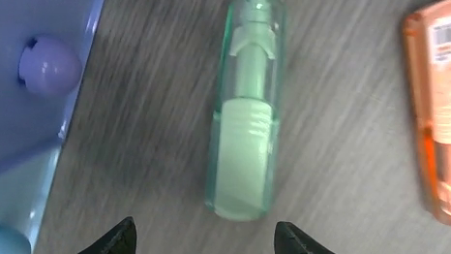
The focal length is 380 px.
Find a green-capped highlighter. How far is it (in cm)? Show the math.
Location: (246, 117)
Edges: (216, 103), (278, 109)
Size in pixels = sqrt((278 - 216)**2 + (109 - 103)**2) = 62 px
Physical size ~ 2.4 cm
Depth = focal length * physical size / size in pixels = 380 * 2.4 / 62 = 14.7 cm
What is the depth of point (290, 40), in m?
0.143
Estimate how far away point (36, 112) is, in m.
0.133
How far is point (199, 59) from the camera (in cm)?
14.8
